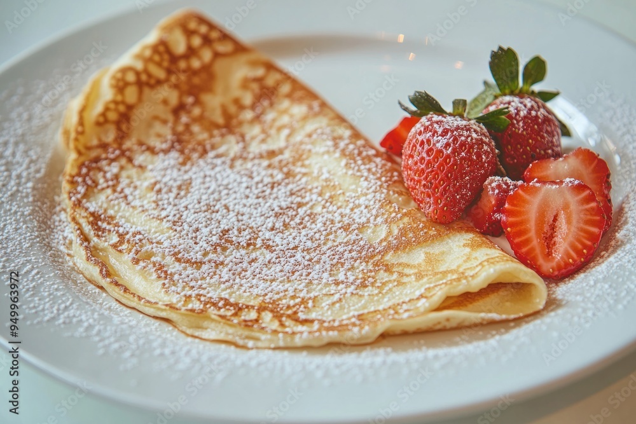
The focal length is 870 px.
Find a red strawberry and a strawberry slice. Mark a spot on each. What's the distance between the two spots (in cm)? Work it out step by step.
Red strawberry: pixel (523, 114), depth ≈ 30.5 cm
Strawberry slice: pixel (553, 226), depth ≈ 28.1 cm
Gap in the image plane ≈ 3.9 cm
Depth gap = 30.5 - 28.1 = 2.4 cm
Straight-line distance = sqrt(gap in the image plane^2 + depth gap^2) = sqrt(3.9^2 + 2.4^2) = 4.6 cm
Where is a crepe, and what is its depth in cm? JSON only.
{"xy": [259, 208], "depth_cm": 31.5}
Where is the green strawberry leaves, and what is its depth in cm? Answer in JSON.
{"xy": [458, 110], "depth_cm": 30.4}
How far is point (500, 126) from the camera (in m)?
0.302
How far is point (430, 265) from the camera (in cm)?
28.6
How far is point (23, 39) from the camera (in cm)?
44.5
